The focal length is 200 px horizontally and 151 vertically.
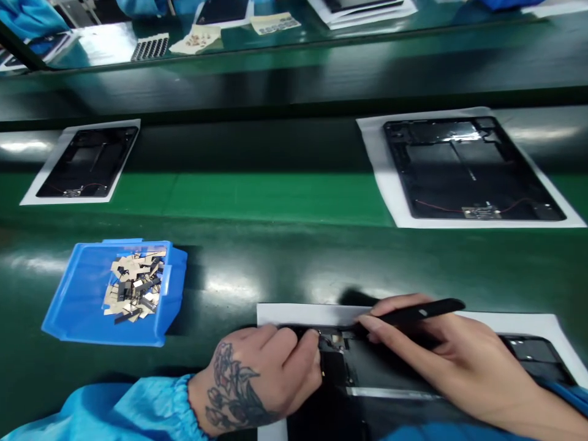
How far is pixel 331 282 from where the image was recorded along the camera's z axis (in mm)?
254

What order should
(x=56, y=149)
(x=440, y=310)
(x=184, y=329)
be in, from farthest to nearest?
(x=56, y=149)
(x=184, y=329)
(x=440, y=310)

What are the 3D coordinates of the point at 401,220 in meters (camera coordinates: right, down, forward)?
(0.133, 0.002, 0.310)

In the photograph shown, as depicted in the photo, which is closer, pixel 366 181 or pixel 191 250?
pixel 191 250

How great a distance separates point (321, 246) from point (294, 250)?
3.6cm

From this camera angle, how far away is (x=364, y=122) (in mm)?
396

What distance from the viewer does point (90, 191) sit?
27.5 cm

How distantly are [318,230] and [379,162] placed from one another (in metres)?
0.181

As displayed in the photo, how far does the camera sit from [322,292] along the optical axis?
0.815ft

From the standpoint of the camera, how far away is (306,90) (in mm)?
880

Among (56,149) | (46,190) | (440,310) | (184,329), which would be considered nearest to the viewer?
(440,310)

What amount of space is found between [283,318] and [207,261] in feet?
0.420

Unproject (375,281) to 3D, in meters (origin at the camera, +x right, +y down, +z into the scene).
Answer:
(0.089, 0.095, 0.262)

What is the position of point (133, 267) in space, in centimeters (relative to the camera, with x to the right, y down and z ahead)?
(-21.4, 8.6, 21.5)

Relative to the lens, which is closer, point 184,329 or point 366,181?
point 184,329

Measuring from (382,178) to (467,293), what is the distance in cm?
20.7

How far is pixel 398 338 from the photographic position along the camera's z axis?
185 mm

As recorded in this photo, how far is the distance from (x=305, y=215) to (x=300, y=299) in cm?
14.7

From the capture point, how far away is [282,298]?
0.783ft

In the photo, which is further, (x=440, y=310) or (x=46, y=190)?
(x=46, y=190)

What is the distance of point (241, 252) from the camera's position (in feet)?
0.843

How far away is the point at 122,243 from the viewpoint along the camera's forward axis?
0.177 m

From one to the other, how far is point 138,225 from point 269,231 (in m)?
0.207
